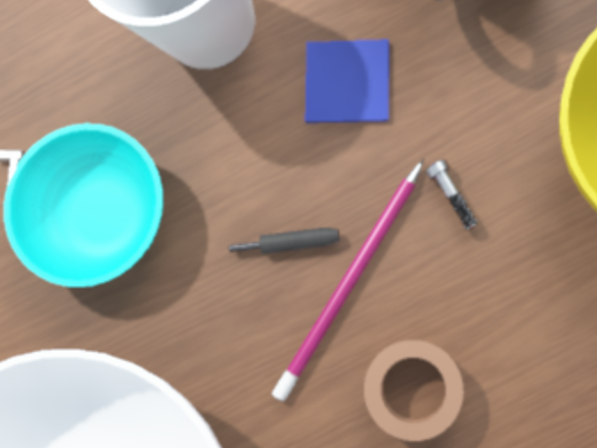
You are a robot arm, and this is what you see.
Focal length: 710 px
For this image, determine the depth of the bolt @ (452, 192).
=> 36.6 centimetres
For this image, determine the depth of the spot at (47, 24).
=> 43.9 centimetres
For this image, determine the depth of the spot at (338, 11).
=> 40.6 centimetres
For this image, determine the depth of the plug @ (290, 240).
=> 37.8 centimetres
